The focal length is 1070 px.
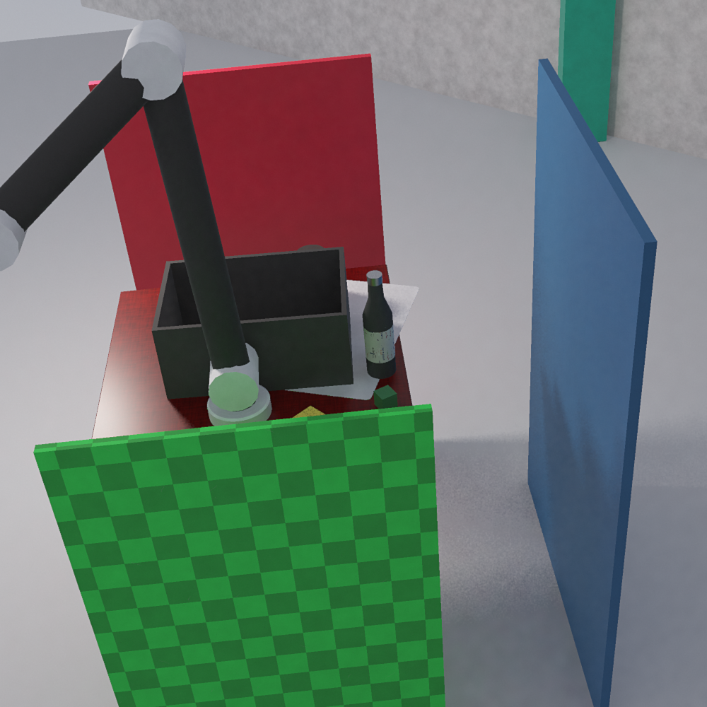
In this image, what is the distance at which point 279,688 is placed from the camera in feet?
7.003

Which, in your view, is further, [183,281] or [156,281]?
[156,281]

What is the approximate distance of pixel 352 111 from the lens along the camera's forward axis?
2.536 metres

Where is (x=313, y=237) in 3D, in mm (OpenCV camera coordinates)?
(-102, -296, 2728)

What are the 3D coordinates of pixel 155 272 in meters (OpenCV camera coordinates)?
(-0.511, -0.208, 2.757)

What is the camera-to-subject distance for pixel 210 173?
8.546ft

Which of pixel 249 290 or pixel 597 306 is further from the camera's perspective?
pixel 249 290

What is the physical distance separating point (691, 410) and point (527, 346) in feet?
1.891

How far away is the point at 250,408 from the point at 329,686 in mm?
584

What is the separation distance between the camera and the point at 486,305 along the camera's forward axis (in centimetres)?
372.4

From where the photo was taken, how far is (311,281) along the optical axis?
2314mm

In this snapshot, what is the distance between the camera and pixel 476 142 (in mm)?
4771

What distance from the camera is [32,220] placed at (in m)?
1.674

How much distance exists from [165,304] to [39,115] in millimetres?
3610

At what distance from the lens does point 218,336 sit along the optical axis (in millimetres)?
1967

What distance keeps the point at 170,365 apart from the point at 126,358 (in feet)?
0.716

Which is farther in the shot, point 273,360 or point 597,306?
point 273,360

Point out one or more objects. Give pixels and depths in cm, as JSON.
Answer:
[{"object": "bottle", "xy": [378, 330], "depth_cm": 210.4}]
